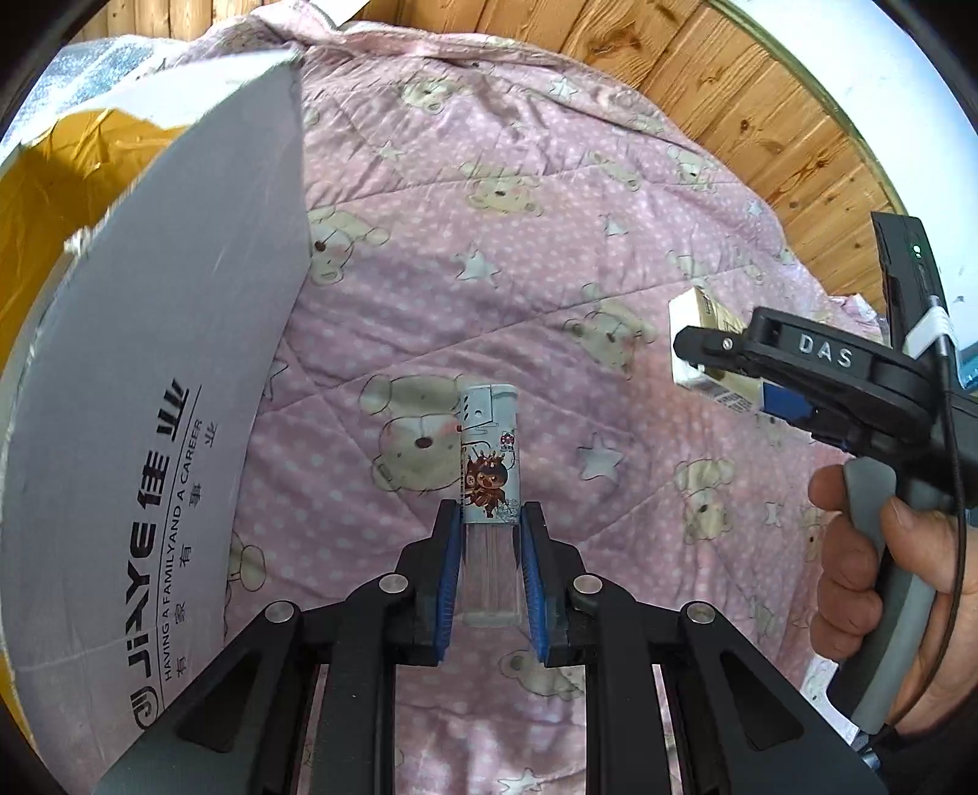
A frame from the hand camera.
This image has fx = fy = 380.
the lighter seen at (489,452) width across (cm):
1.8
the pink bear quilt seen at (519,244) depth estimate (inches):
8.6
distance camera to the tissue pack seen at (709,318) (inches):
6.7
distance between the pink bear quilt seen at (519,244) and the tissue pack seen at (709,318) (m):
0.122
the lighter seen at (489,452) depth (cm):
11.9
